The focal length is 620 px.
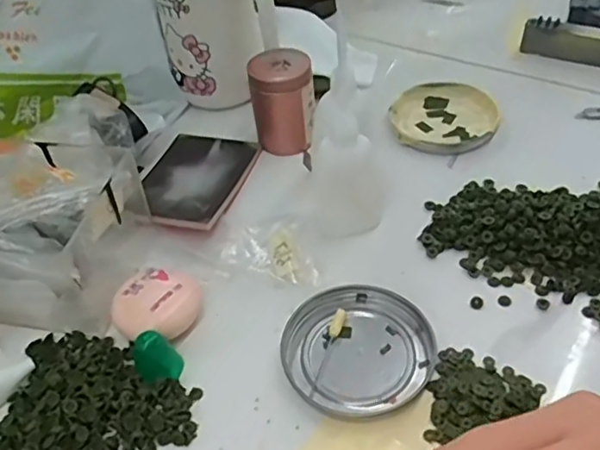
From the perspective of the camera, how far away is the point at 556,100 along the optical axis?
0.499 m

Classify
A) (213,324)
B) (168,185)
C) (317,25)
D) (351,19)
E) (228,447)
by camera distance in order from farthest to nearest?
(351,19) > (317,25) > (168,185) > (213,324) > (228,447)

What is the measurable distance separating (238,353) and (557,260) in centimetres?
19.0

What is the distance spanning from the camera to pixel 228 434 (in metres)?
0.306

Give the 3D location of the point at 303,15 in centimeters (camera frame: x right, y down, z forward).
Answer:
(0.3, -18.8, 55.4)

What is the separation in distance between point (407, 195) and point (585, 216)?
0.109m

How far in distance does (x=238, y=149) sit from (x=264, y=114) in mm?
34

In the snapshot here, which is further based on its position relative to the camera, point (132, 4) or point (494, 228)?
point (132, 4)

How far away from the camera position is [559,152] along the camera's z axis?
536mm

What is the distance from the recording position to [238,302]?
0.355m

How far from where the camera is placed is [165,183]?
43.5 centimetres

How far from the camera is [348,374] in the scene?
32.4 cm

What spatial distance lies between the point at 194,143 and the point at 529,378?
0.291 meters

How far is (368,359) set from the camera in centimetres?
33.0

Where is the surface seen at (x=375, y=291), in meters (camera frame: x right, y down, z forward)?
(0.043, 0.038, 0.351)

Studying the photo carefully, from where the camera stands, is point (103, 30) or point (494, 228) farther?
point (103, 30)

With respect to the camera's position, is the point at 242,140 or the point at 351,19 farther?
the point at 351,19

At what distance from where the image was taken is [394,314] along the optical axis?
0.344 metres

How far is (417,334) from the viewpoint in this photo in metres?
0.334

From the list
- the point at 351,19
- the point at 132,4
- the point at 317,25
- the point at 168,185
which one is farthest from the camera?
the point at 351,19

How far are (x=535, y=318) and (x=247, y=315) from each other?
6.28 inches

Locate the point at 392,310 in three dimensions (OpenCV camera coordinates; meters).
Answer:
(0.052, 0.048, 0.345)

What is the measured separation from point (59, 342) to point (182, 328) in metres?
0.072
